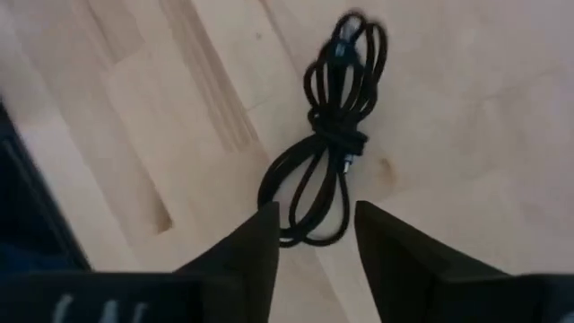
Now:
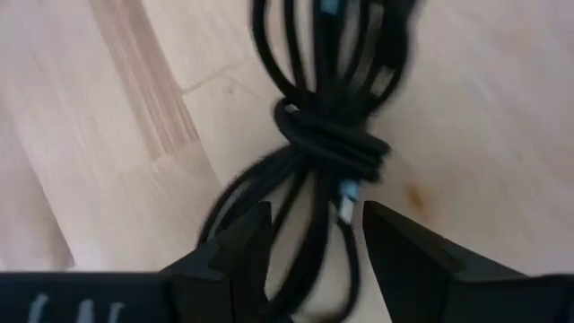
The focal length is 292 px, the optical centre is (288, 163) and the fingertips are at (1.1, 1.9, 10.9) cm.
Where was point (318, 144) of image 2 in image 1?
[333, 136]
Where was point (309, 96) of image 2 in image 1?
[326, 108]
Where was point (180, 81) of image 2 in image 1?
[245, 103]
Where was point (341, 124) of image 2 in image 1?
[345, 125]
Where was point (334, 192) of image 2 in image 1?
[340, 159]
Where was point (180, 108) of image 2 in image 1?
[245, 120]
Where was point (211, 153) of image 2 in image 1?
[265, 147]
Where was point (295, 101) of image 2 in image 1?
[319, 112]
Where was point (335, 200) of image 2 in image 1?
[340, 165]
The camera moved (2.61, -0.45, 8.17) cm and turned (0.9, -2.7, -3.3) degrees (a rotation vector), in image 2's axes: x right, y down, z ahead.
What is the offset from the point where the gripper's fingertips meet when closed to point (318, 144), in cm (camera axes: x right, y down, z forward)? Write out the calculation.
Same point in image 1: (333, 136)
Lens distortion: small
With the camera's turn undone = (333, 136) rotated by (-0.9, 2.7, 3.3) degrees = (348, 143)
Disparity in x = 348 − 318 = 30 px
Pixels from centre = 348 − 288 = 60 px
Depth = (focal length × move right − pixels from centre × move ahead) ÷ disparity = (292 × 2.61 − 60 × 8.17) ÷ 30 = (762.12 − 490.2) ÷ 30 = 271.92 ÷ 30 = 9.1 cm
Right of the camera = (x − centre x) × depth ÷ focal length = (318 − 288) × 9.1 ÷ 292 = 0.9 cm
Down from the camera = (y − centre y) × depth ÷ focal length = (144 − 163) × 9.1 ÷ 292 = -0.6 cm
From the fingertips = (right, down, depth) − fingertips = (0.9, -0.6, 9.1) − (1.1, 1.9, 10.9) = (-0.2, -2.5, -1.8) cm
Would the fingertips close on that exact spot? no
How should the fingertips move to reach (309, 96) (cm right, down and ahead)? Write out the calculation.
Same point in image 1: (326, 108)
Lens distortion: small
With the camera's turn undone = (326, 108) rotated by (-0.9, 2.7, 3.3) degrees = (343, 115)
Disparity in x = 343 − 309 = 34 px
Pixels from centre = 343 − 288 = 55 px
Depth = (focal length × move right − pixels from centre × move ahead) ÷ disparity = (292 × 2.61 − 55 × 8.17) ÷ 34 = (762.12 − 449.35) ÷ 34 = 312.77 ÷ 34 = 9.2 cm
Right of the camera = (x − centre x) × depth ÷ focal length = (309 − 288) × 9.2 ÷ 292 = 0.7 cm
Down from the camera = (y − centre y) × depth ÷ focal length = (96 − 163) × 9.2 ÷ 292 = -2.1 cm
From the fingertips = (right, down, depth) − fingertips = (0.7, -2.1, 9.2) − (1.1, 1.9, 10.9) = (-0.4, -4.0, -1.7) cm
Would the fingertips close on that exact spot? no
